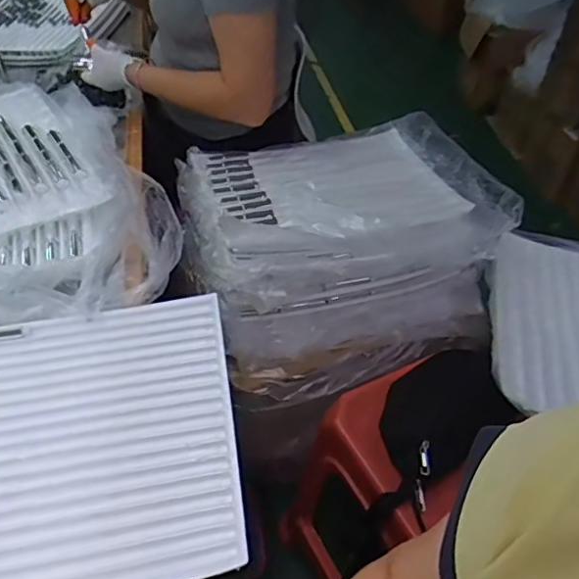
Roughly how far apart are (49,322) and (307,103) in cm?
231.7

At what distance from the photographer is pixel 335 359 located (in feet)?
2.974

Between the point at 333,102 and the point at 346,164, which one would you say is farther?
the point at 333,102

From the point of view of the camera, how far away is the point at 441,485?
0.709 metres

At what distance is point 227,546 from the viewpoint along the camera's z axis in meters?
0.447

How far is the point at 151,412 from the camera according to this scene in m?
0.559

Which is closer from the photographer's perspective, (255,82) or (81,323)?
(81,323)

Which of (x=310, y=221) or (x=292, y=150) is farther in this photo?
(x=292, y=150)

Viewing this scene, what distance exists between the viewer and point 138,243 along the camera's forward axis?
73.5 cm

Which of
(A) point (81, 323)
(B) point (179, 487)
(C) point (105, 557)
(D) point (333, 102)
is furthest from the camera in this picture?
(D) point (333, 102)

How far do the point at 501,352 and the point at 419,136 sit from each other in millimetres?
469

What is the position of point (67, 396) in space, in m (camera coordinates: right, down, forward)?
(-0.235, 0.113, 0.576)

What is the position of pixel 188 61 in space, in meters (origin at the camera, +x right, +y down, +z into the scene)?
(-0.189, -0.428, 1.033)

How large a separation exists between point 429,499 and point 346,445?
0.145 m

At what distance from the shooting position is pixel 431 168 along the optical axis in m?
1.021

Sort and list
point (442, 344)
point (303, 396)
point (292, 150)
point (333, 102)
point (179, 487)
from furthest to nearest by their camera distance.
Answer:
point (333, 102), point (292, 150), point (442, 344), point (303, 396), point (179, 487)

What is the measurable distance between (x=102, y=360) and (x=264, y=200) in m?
0.416

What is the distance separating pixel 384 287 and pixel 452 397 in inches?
8.21

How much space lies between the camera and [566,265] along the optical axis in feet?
3.337

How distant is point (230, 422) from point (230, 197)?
0.476m

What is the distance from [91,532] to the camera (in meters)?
0.471

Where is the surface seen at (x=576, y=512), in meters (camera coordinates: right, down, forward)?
(0.115, 0.089, 0.215)

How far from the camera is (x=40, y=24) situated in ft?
4.250
